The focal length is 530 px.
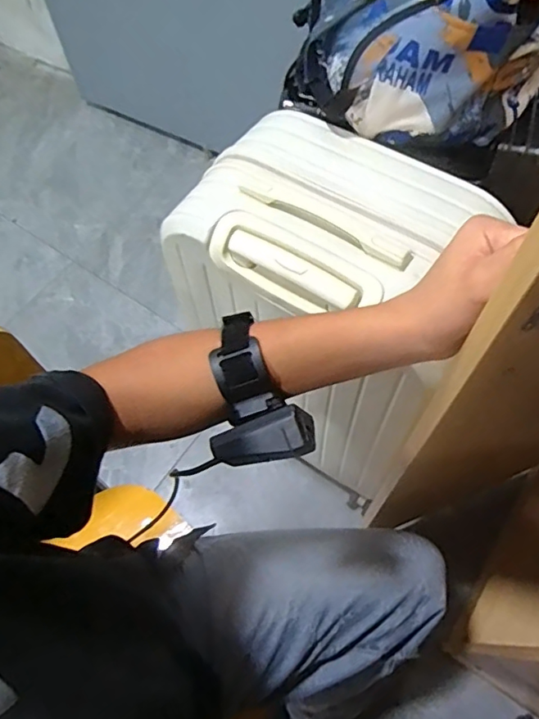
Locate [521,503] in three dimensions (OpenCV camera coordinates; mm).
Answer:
(499, 285, 1055)

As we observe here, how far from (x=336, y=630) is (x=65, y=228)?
4.175 feet

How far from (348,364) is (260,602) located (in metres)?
0.341

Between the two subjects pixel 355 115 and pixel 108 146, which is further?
pixel 108 146

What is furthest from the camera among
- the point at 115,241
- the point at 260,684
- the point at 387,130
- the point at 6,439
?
the point at 115,241

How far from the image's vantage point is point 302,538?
0.621 m

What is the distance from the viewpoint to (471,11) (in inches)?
20.61

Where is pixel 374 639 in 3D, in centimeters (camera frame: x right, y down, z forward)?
(12.2, 32.6, 61.9)

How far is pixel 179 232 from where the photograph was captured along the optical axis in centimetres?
64.4

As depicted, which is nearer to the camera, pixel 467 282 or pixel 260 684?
pixel 467 282

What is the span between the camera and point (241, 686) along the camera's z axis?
0.562 metres

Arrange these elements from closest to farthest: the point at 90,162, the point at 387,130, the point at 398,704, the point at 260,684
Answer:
1. the point at 260,684
2. the point at 387,130
3. the point at 398,704
4. the point at 90,162

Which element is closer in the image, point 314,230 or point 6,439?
point 6,439

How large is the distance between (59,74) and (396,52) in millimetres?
1593

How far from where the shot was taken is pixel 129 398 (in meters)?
0.368

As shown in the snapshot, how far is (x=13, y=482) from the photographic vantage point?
29.2 cm

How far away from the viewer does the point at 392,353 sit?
1.136ft

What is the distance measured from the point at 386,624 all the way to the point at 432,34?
64.8cm

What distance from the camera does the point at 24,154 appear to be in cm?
154.8

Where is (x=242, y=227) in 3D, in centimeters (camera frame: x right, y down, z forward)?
(-3.2, -15.2, 61.3)

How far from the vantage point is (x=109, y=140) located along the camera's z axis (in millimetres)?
1635

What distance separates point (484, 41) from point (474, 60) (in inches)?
0.74

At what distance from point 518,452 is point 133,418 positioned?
0.740 m
